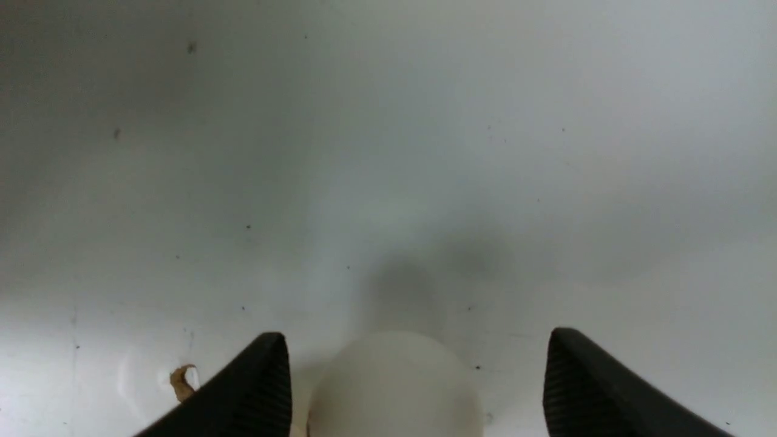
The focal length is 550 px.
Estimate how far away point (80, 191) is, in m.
0.141
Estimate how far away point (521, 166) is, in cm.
14.6
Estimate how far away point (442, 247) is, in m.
0.146
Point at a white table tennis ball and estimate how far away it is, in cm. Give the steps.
Position in the image: (395, 390)
Endpoints: (318, 384), (473, 384)
Size in pixels = 473 - 318 = 155 px
Actual size ≈ 4.1 cm
Depth = focal length * actual size / size in pixels = 550 * 4.1 / 155 = 14.5 cm
